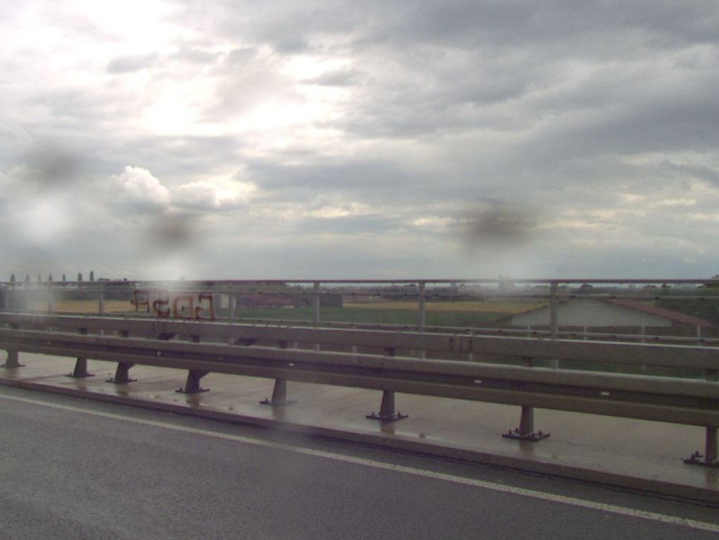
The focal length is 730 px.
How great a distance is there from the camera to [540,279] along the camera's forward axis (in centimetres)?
980

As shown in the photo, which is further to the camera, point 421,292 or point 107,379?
point 421,292

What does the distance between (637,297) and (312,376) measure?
13.5 feet

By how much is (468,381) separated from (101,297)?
1000cm

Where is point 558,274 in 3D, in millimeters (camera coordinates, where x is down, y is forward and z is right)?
(49, 9460, 2356)

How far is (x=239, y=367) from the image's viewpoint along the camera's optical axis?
7.83 m

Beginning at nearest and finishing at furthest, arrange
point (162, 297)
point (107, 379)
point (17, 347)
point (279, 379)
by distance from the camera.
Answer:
point (279, 379) → point (107, 379) → point (17, 347) → point (162, 297)

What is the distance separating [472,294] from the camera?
33.7 ft

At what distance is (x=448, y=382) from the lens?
6503 millimetres

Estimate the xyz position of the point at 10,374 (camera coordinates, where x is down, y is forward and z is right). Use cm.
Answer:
(148, 990, -500)

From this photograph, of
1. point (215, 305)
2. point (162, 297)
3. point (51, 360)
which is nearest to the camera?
point (51, 360)

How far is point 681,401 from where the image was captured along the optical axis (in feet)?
18.4

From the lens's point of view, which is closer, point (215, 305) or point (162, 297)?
point (162, 297)

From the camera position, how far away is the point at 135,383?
358 inches

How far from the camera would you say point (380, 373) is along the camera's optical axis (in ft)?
22.8

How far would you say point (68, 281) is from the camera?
14950 millimetres

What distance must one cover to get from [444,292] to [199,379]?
366cm

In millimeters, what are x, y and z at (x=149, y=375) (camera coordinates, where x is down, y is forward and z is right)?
(1421, 9855, -2897)

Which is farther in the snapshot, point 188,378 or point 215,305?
point 215,305

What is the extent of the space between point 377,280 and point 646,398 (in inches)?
218

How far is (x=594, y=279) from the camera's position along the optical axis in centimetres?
950

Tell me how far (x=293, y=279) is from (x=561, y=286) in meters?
4.10

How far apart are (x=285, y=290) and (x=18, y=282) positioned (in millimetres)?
7766
